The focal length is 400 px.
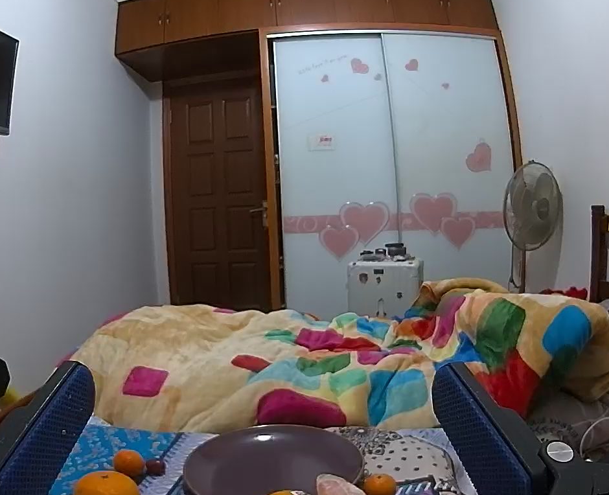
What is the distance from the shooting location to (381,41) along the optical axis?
7.277 feet

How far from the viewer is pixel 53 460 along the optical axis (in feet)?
0.24

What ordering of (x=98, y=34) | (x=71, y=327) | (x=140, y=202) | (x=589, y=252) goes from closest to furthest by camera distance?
(x=589, y=252) → (x=71, y=327) → (x=98, y=34) → (x=140, y=202)

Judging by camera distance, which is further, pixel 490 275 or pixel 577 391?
pixel 490 275

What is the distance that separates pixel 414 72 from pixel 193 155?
1.73m

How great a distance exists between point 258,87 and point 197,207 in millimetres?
1028

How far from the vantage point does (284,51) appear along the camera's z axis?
2272 millimetres

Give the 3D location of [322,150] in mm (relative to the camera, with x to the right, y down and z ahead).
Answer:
(113, -563, 2292)

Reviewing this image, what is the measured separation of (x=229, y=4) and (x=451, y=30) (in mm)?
1421

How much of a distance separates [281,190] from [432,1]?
160.3 cm

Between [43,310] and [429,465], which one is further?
[43,310]

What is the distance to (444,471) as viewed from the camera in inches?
14.91

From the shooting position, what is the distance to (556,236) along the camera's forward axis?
5.885ft

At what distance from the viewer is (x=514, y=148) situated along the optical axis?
2174 millimetres

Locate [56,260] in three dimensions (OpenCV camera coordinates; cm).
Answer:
(-122.7, 5.9, 171.7)

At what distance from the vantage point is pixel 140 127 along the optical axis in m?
2.74

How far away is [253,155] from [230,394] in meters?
2.39

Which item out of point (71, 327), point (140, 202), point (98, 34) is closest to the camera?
point (71, 327)

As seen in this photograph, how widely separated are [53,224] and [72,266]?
0.27 metres

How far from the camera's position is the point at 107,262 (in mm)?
2240

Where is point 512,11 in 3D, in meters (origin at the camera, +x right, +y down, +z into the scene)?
(1.304, -1.415, 1.886)

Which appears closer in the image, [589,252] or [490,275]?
[589,252]

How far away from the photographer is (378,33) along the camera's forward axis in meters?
2.20
